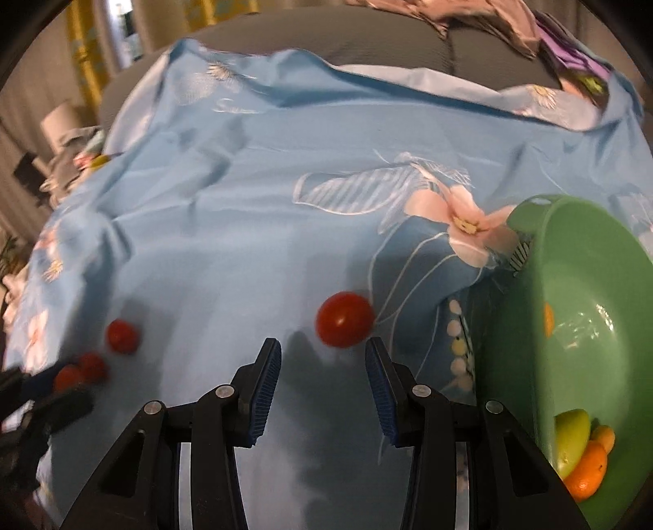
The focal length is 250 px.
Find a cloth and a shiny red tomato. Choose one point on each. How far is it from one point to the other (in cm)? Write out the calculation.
Cloth: pixel (277, 183), depth ≈ 17.4 cm
Shiny red tomato: pixel (345, 319), depth ≈ 12.1 cm
Gap in the image plane ≈ 10.1 cm
Depth gap = 17.4 - 12.1 = 5.3 cm
Total distance = sqrt(gap in the image plane^2 + depth gap^2) = sqrt(10.1^2 + 5.3^2) = 11.4 cm
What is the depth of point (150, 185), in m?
0.244
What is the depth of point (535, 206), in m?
0.087
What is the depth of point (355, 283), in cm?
15.5
